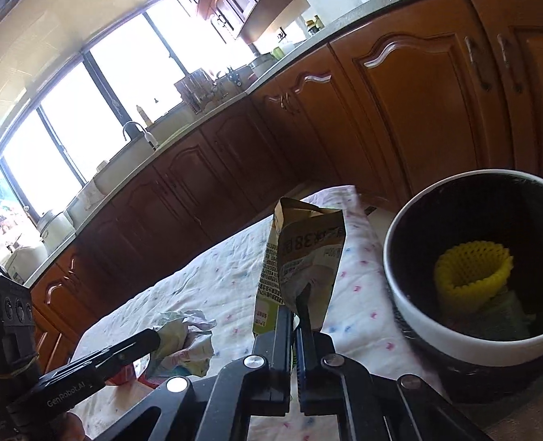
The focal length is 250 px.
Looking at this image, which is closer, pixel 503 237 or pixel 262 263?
pixel 503 237

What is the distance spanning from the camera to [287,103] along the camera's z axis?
1.074 metres

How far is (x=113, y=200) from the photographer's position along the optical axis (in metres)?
1.305

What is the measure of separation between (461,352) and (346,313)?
0.357 feet

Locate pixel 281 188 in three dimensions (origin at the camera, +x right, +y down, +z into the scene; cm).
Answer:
(6.5, -21.2, 163.8)

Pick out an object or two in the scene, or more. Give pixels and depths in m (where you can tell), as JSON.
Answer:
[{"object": "crumpled wrapper", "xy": [187, 342], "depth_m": 0.172}, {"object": "yellow foam net", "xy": [474, 273]}, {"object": "bin", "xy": [486, 333]}]

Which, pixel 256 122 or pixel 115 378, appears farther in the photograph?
pixel 256 122

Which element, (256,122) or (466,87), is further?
(256,122)

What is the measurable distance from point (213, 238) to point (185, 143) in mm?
617

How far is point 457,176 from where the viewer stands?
212 mm

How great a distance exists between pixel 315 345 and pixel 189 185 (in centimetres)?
147.4

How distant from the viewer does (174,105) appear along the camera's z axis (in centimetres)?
172.9

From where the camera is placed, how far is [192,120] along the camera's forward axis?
172.4 centimetres

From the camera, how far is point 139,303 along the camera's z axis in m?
0.478

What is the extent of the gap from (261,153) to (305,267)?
4.885 ft

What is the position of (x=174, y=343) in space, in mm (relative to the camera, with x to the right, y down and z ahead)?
(-78, 94, 168)

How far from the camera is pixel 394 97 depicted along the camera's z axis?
54.2cm

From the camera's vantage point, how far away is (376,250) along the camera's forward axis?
0.843ft
